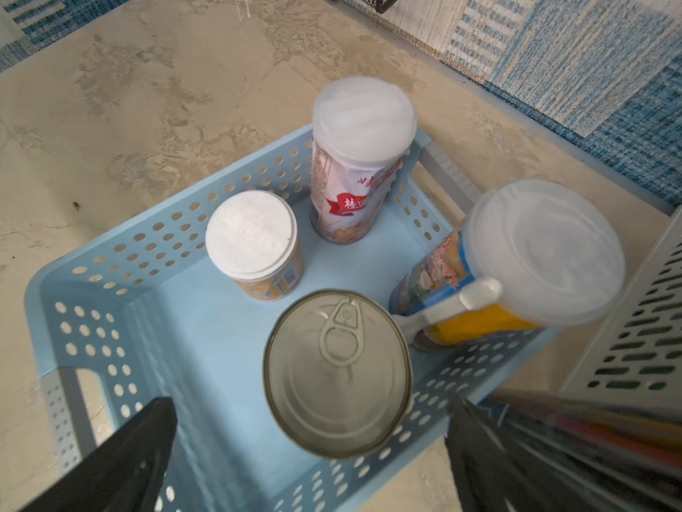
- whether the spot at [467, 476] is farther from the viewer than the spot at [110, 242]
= No.
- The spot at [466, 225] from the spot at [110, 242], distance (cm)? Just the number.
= 22.9
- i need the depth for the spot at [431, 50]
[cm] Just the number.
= 42.0
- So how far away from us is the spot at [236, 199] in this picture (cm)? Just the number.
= 21.2
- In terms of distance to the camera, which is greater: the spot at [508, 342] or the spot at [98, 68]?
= spot at [98, 68]
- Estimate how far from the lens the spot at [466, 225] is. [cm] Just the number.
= 14.7
